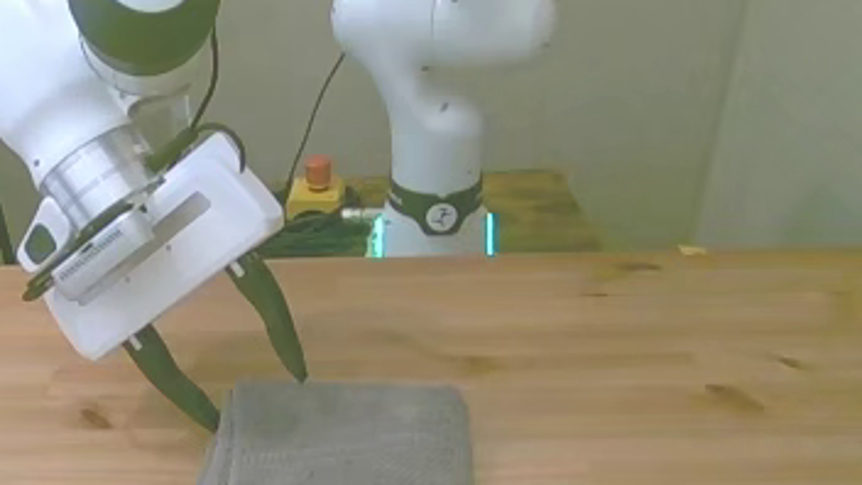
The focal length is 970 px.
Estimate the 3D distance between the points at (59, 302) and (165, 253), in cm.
10.1
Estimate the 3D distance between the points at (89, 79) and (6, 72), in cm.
5.7
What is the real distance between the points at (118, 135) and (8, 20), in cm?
10.7
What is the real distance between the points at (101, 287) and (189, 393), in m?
0.104
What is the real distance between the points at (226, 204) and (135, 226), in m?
0.074
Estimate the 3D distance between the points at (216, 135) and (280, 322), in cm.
14.0
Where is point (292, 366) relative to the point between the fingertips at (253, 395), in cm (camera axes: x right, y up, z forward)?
3.0, 2.3, -3.1
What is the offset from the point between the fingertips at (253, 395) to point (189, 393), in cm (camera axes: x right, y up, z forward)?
-4.9, 0.1, 0.8
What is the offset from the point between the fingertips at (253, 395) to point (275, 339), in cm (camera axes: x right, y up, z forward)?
1.7, 4.3, -3.3
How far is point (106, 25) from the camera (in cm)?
60.8
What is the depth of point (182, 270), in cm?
69.6
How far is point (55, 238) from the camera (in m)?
0.704
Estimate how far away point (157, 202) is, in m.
0.686
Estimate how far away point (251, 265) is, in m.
0.690
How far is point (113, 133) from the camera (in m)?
0.682
